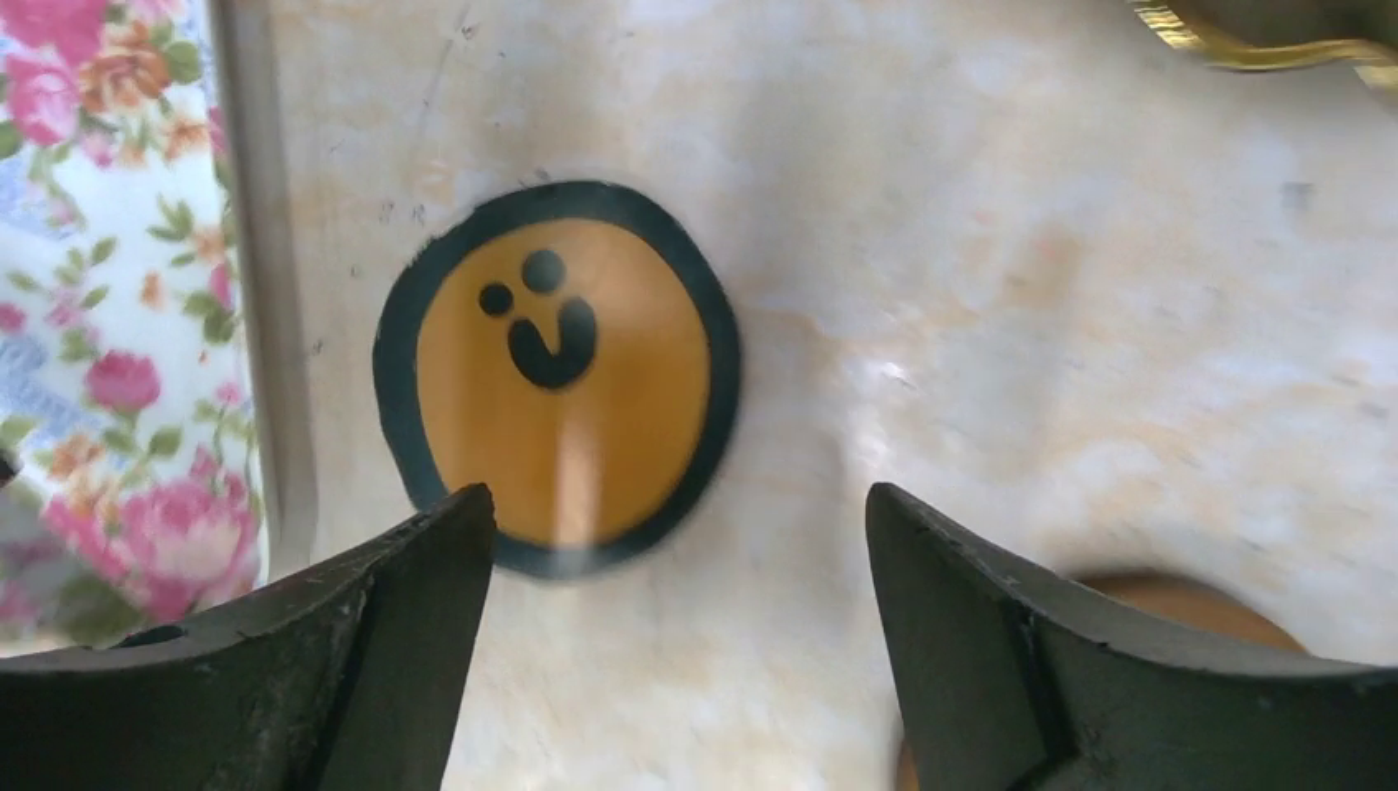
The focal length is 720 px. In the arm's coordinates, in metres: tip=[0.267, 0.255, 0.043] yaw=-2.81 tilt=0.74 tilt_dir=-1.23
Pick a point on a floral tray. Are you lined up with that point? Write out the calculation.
Floral tray: pixel (132, 526)
Spot straight below the gripper: (682, 477)
Gap right in the picture ≈ -0.130 m
Gap up in the picture ≈ -0.011 m
Picture right, in the arm's axes = (cos(yaw), sin(yaw)) = (cos(-2.81), sin(-2.81)) = (-0.946, -0.326)
Picture up, in the arm's axes = (-sin(yaw), cos(yaw)) = (0.326, -0.946)
Move = gap right × picture right + gap up × picture up = -0.130 × (-0.946, -0.326) + (-0.011) × (0.326, -0.946) = (0.119, 0.053) m
New position = tip + move = (0.267, 0.255) + (0.119, 0.053) = (0.386, 0.308) m
Distance to move = √(0.119² + 0.053²) = 0.130 m
Lined up (within 0.02 m)? 0.130 ≥ 0.02, so no
